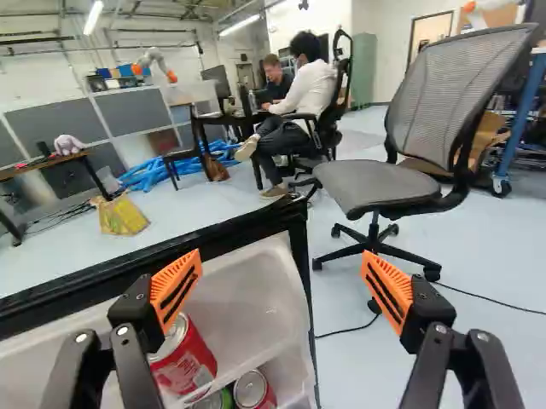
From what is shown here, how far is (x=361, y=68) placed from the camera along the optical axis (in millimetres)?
6299

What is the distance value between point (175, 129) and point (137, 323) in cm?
387.1

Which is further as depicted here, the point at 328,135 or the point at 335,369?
the point at 328,135

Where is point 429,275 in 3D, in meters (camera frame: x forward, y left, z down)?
(1.038, -0.761, 0.322)

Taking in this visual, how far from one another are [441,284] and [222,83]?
8788 mm

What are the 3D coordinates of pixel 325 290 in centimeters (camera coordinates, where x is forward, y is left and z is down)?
(108.0, -23.5, 41.5)

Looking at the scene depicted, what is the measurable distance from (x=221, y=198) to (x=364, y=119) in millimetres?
4785

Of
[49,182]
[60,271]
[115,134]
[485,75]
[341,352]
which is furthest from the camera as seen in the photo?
[115,134]

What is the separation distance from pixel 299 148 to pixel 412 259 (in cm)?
113.4

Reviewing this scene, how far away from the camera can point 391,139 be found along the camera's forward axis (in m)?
1.06

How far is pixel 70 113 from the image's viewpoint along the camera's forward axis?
2344 millimetres

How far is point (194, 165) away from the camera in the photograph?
305.5cm

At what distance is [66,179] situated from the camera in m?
2.33

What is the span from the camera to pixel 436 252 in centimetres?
120.3

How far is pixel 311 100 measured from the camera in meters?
1.52

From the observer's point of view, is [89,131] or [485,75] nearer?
[485,75]

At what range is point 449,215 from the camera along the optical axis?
4.873 ft
